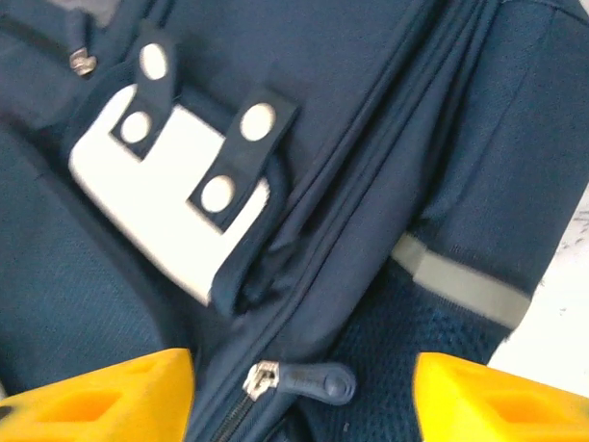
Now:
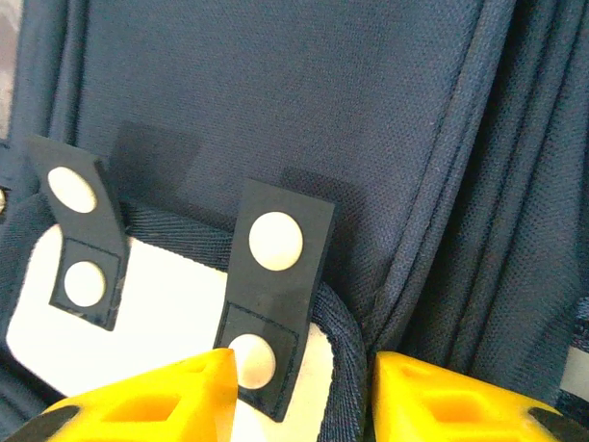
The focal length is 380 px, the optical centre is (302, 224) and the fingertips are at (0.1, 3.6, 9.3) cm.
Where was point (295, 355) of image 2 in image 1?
[246, 193]
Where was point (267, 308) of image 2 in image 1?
[238, 162]
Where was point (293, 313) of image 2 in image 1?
[252, 168]
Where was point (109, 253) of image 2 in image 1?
[159, 110]
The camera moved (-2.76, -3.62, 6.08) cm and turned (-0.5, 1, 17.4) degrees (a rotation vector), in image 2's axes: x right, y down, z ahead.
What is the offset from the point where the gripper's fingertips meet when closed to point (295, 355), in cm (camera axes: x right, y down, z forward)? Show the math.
Match in image 1: (246, 193)
Lens distortion: small
With the camera's turn undone = (246, 193) rotated by (0.5, -1, -17.4) degrees = (232, 209)
Parallax in y = 209 - 355 = -146 px
Pixels from centre = 209 - 224 = -15 px
Depth = (focal length * move down - pixels from centre * move ahead) / parallax = (380 * (-3.62) - (-15) * 6.08) / (-146) = (-1375.6 - (-91.2)) / (-146) = -1284.4 / (-146) = 8.8 cm
Right of the camera = (x - centre x) * depth / focal length = (295 - 302) * 8.8 / 380 = -0.2 cm
Down from the camera = (y - centre y) * depth / focal length = (355 - 224) * 8.8 / 380 = 3.0 cm
Offset = (right, down, depth) - fingertips = (-0.2, 3.0, 8.8) - (0.1, 3.6, 9.3) = (-0.3, -0.6, -0.5) cm
Between the fingers? yes
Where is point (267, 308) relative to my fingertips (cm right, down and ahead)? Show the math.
Match in image 1: (238, 162)
Lens distortion: small
With the camera's turn undone = (238, 162) rotated by (0.5, -1, -17.4) degrees = (215, 182)
Parallax in y = 182 - 308 = -126 px
Pixels from centre = 182 - 224 = -42 px
Depth = (focal length * move down - pixels from centre * move ahead) / parallax = (380 * (-3.62) - (-42) * 6.08) / (-126) = (-1375.6 - (-255.36)) / (-126) = -1120.24 / (-126) = 8.9 cm
Right of the camera = (x - centre x) * depth / focal length = (267 - 302) * 8.9 / 380 = -0.8 cm
Down from the camera = (y - centre y) * depth / focal length = (308 - 224) * 8.9 / 380 = 2.0 cm
Offset = (right, down, depth) - fingertips = (-0.8, 2.0, 8.9) - (0.1, 3.6, 9.3) = (-0.9, -1.6, -0.4) cm
Between the fingers? maybe
